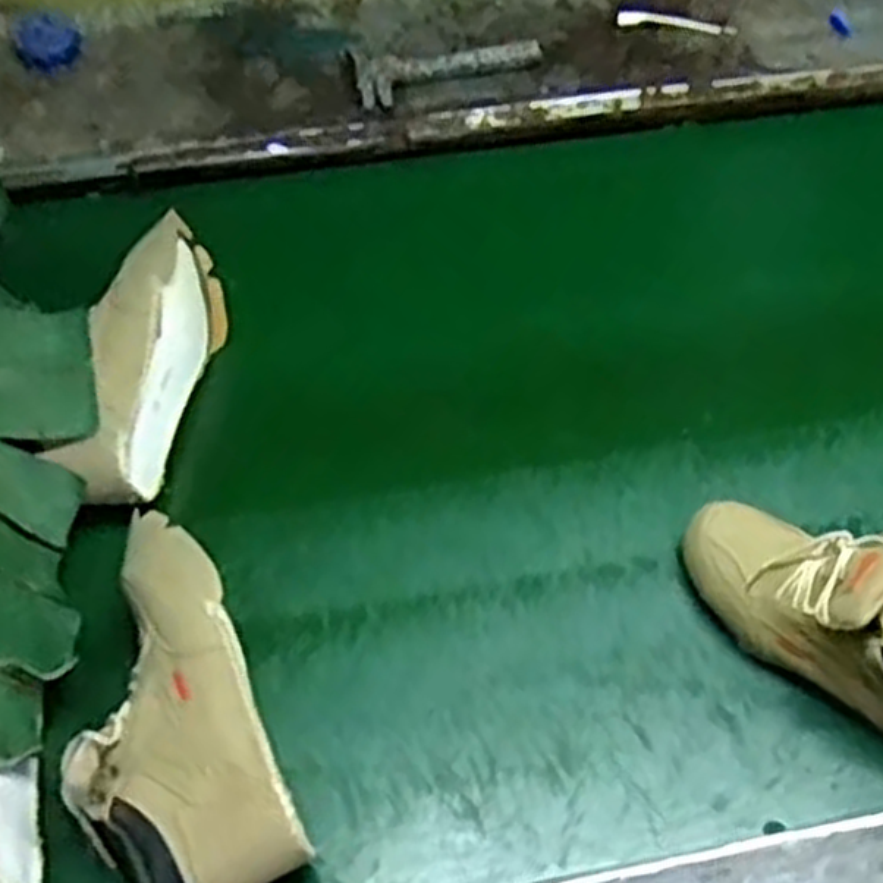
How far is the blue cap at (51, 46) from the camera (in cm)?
119.0
